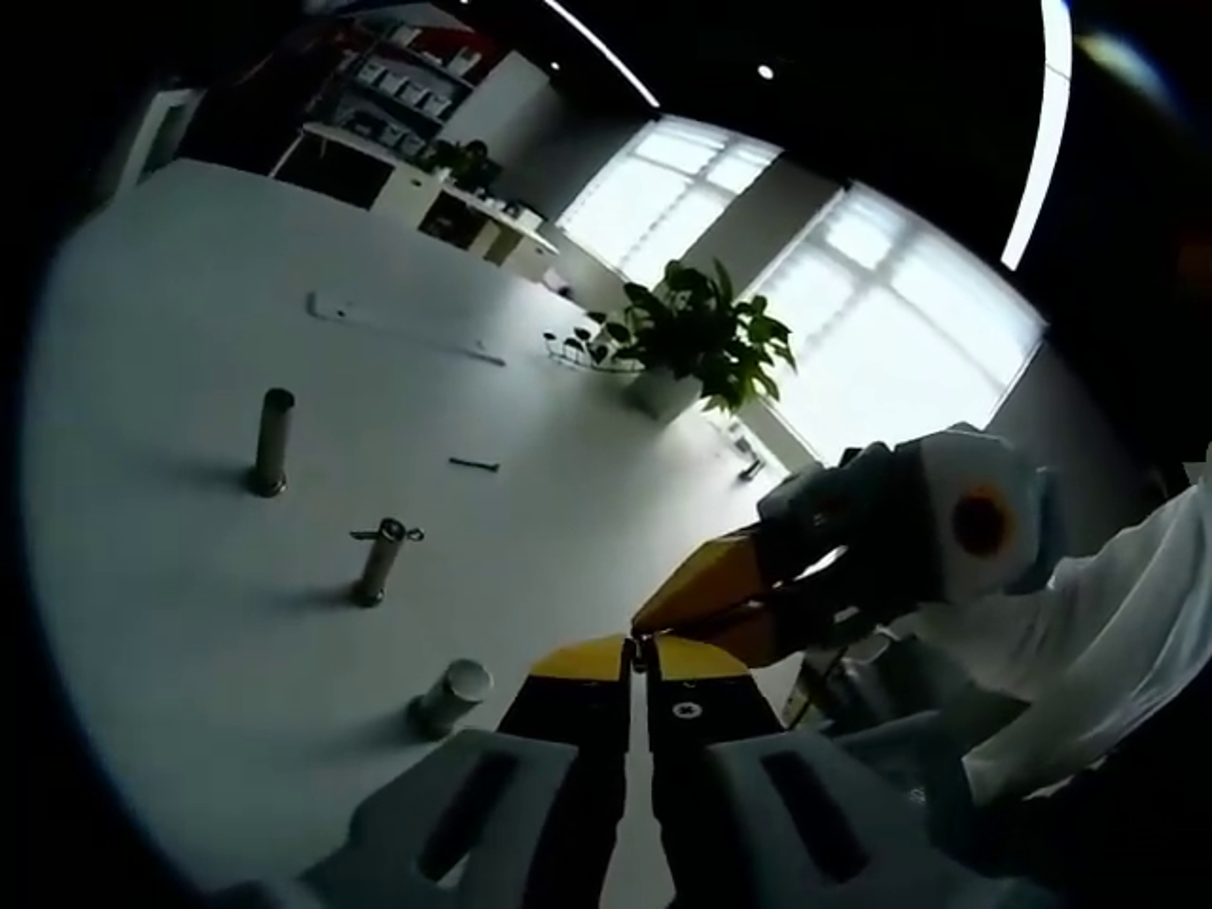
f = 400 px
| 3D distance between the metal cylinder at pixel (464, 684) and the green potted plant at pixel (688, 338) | 0.764 meters |
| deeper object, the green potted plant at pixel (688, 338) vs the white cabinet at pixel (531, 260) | The white cabinet |
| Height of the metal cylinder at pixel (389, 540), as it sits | 0.064 meters |
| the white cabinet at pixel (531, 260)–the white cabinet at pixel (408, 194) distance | 1.220 meters |
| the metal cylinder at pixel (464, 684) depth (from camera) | 0.129 meters |
